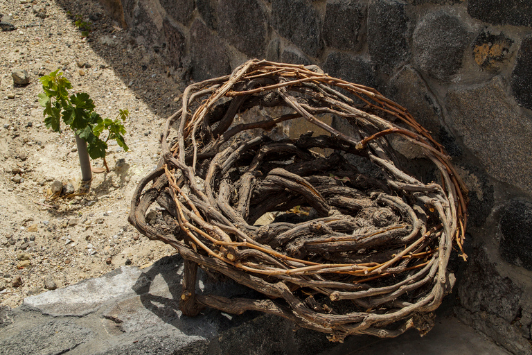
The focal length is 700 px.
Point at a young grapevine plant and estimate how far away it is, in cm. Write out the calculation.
Location: (80, 118)
Edges: (40, 80), (126, 151)
Span in pixels = sqrt((126 - 40)^2 + (151 - 80)^2) = 112 px
Physical span: about 32.0 cm
Distance from the camera = focal length * physical span / span in pixels = 700 * 32.0 / 112 = 200.0 cm
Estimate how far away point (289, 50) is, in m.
1.947
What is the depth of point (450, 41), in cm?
145.9
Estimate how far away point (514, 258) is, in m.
1.456
